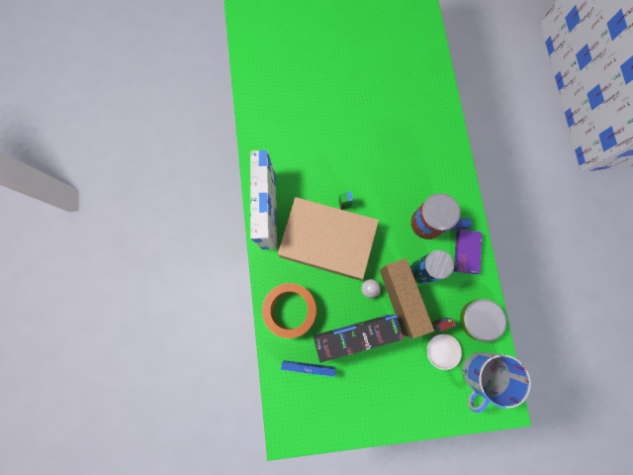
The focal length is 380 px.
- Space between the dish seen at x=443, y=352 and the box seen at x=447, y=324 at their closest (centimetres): 1
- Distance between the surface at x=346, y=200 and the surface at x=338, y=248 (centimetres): 10
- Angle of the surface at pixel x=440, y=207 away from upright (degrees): 90
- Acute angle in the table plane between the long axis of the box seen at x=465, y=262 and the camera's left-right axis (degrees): 83
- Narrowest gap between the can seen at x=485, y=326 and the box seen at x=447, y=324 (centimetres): 3
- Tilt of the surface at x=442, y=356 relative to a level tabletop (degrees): 0
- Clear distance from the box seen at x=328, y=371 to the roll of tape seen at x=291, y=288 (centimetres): 5
